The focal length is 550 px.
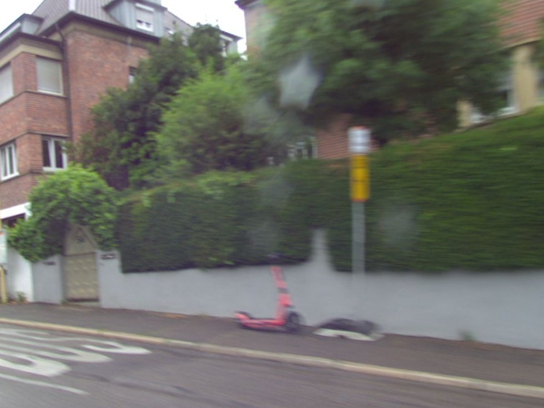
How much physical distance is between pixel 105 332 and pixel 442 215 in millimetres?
5526

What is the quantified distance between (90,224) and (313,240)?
5097mm

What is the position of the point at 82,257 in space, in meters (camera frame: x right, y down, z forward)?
(-4.38, 1.18, 12.32)

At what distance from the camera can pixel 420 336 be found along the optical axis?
838 cm

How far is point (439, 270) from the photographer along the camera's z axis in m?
8.31

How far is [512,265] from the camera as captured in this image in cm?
788

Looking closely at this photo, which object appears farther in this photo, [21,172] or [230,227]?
[21,172]

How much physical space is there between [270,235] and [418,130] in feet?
9.48

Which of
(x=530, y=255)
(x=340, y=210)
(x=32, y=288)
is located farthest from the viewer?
(x=32, y=288)

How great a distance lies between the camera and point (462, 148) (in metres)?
8.29

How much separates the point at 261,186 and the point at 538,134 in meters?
3.96

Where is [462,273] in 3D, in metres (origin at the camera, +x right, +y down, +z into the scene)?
(2.53, 0.94, 8.19)

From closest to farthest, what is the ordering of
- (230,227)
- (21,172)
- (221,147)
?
(230,227), (221,147), (21,172)

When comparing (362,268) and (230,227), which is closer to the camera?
(362,268)

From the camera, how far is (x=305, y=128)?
10020 mm

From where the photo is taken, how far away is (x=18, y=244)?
42.6 ft

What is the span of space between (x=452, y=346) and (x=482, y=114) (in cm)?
460

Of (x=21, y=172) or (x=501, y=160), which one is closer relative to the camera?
(x=501, y=160)

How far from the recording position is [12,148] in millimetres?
19605

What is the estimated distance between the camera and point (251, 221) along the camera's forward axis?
976 cm

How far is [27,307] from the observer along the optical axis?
12.4 meters

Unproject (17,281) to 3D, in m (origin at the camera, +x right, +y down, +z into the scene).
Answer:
(-6.52, 1.90, 13.31)

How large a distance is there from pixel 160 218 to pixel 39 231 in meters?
3.88
